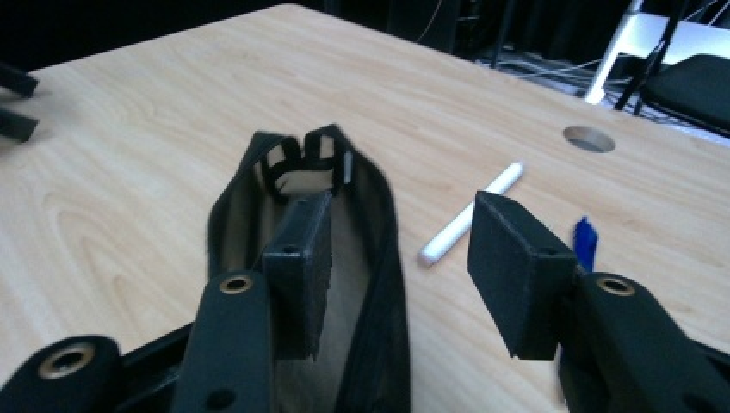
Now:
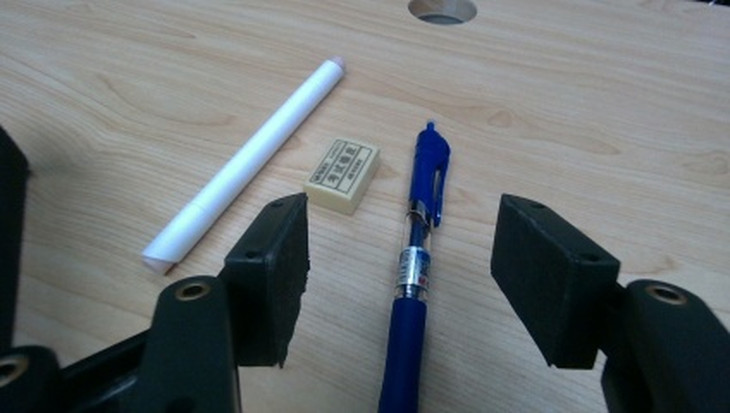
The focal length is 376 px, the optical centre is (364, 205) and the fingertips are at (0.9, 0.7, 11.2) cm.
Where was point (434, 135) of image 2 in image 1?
[587, 225]
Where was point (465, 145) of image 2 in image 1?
[606, 236]
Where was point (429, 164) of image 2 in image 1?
[586, 242]
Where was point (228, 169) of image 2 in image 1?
[461, 217]
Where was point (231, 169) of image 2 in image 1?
[463, 218]
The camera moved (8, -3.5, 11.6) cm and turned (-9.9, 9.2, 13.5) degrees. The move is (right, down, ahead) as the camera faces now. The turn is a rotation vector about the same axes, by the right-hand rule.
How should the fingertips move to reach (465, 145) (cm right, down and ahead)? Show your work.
Match in image 1: (606, 236)
Lens distortion: small
Without the rotation = (606, 236) rotated by (9.9, -9.2, -13.5) degrees = (524, 125)
Shift in x = 524 - 465 = 59 px
Pixels from centre = 524 - 364 = 160 px
Depth = (focal length × move right - pixels from centre × move ahead) / shift = (376 × 8 - 160 × 11.6) / 59 = (3008 - 1856) / 59 = 1152 / 59 = 19.5 cm
Right of the camera = (x - centre x) × depth / focal length = (465 - 364) × 19.5 / 376 = 5.2 cm
Down from the camera = (y - centre y) × depth / focal length = (145 - 205) × 19.5 / 376 = -3.1 cm
Offset = (right, down, depth) - fingertips = (5.2, -3.1, 19.5) - (0.9, 0.7, 11.2) = (4.3, -3.8, 8.3) cm
Between the fingers? no
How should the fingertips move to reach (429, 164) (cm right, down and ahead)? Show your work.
Match in image 1: (586, 242)
Lens distortion: small
Without the rotation = (586, 242) rotated by (9.9, -9.2, -13.5) degrees = (508, 134)
Shift in x = 508 - 429 = 79 px
Pixels from centre = 508 - 364 = 144 px
Depth = (focal length × move right - pixels from centre × move ahead) / shift = (376 × 8 - 144 × 11.6) / 79 = (3008 - 1670.4) / 79 = 1337.6 / 79 = 16.9 cm
Right of the camera = (x - centre x) × depth / focal length = (429 - 364) × 16.9 / 376 = 2.9 cm
Down from the camera = (y - centre y) × depth / focal length = (164 - 205) × 16.9 / 376 = -1.8 cm
Offset = (right, down, depth) - fingertips = (2.9, -1.8, 16.9) - (0.9, 0.7, 11.2) = (2.0, -2.5, 5.7) cm
Between the fingers? no
